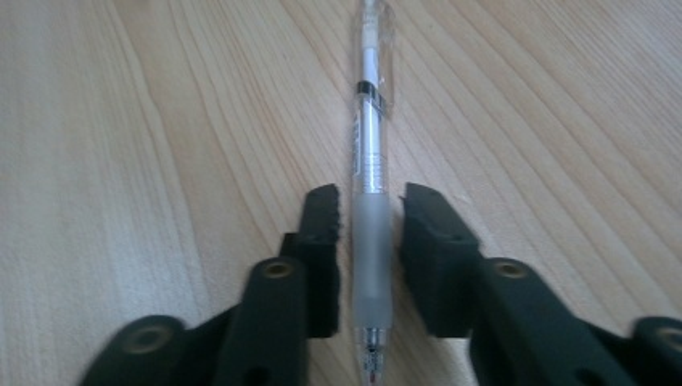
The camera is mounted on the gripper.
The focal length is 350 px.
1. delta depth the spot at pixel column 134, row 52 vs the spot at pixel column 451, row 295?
7.7 centimetres.
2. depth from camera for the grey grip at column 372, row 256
8.8 centimetres.
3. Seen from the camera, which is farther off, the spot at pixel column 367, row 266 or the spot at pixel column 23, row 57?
The spot at pixel column 23, row 57.
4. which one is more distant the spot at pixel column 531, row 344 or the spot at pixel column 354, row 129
The spot at pixel column 354, row 129.
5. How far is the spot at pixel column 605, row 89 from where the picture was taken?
13.0 centimetres.
